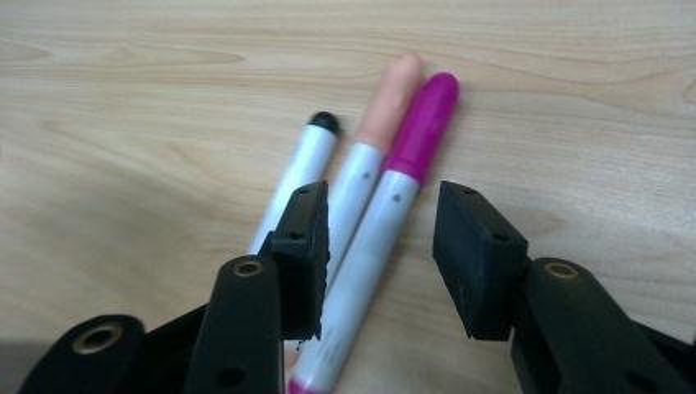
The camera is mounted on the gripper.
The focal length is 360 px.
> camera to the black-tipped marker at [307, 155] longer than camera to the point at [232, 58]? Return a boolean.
False
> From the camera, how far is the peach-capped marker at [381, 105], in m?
Looks like 0.143m.
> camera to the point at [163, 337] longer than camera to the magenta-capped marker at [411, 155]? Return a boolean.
False
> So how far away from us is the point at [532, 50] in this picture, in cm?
Maybe 14.8cm.
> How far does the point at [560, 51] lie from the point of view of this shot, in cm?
Its depth is about 14.4cm.
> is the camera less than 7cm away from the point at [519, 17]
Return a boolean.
False
